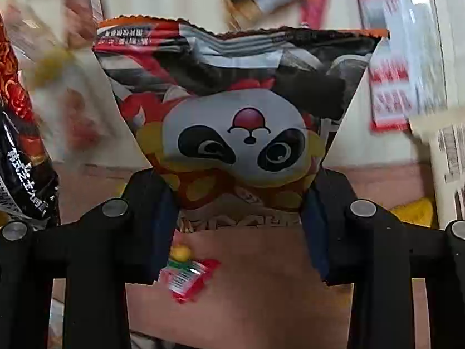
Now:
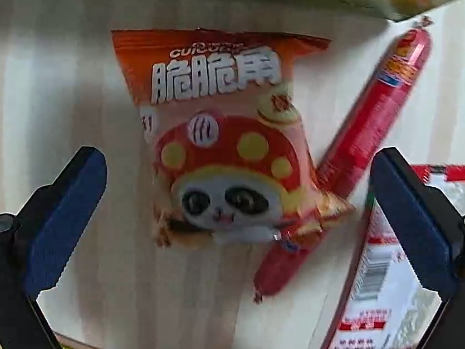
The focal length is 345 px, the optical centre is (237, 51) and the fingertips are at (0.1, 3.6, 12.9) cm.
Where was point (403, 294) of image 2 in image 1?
[409, 42]
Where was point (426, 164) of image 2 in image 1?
out of view
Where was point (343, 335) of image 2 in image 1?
[378, 89]
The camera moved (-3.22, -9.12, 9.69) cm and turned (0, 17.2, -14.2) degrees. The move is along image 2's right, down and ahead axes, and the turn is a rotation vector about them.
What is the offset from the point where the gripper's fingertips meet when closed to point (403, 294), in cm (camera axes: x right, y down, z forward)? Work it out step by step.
Same point in image 1: (409, 42)
Lens distortion: too large to triangulate
Depth by eye ≈ 13.7 cm
Right of the camera ≈ 9.1 cm
Down from the camera ≈ 13.3 cm
From the fingertips = (right, down, depth) − fingertips = (9.1, 13.3, 13.7) − (0.1, 3.6, 12.9) = (9.0, 9.7, 0.8) cm
If I closed now, would that point be between the fingertips? no
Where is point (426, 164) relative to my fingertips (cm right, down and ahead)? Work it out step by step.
Same point in image 1: out of view, so can't triangulate
Depth by eye ≈ 14.1 cm
Right of the camera ≈ 9.1 cm
Down from the camera ≈ 5.4 cm
From the fingertips = (right, down, depth) − fingertips = (9.1, 5.4, 14.1) − (0.1, 3.6, 12.9) = (9.0, 1.8, 1.2) cm
If I closed now, would that point be between the fingertips? no
